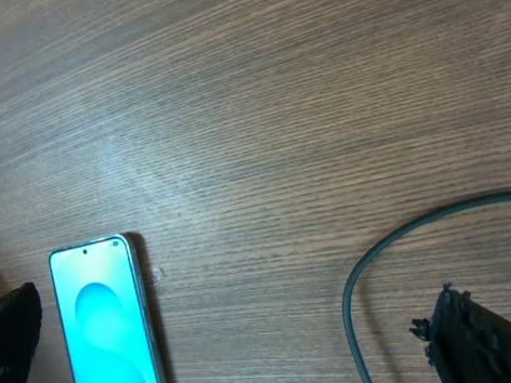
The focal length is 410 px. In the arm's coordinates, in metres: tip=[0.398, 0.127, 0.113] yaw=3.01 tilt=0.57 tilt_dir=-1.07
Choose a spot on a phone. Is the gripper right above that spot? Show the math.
Phone: pixel (113, 356)
Spot straight below the gripper: (323, 233)
Gap right in the picture: about -0.131 m
Gap up in the picture: about -0.085 m
Picture right, in the arm's axes = (cos(yaw), sin(yaw)) = (cos(3.01), sin(3.01)) = (-0.991, 0.131)
Picture up, in the arm's axes = (-sin(yaw), cos(yaw)) = (-0.131, -0.991)
Move = gap right * picture right + gap up * picture up = -0.131 * (-0.991, 0.131) + (-0.085) * (-0.131, -0.991) = (0.141, 0.067) m
New position = tip + move = (0.398, 0.127) + (0.141, 0.067) = (0.539, 0.194) m
Length of the move = sqrt(0.141^2 + 0.067^2) = 0.156 m
Lined up (within 0.02 m)? 0.156 >= 0.02, so no
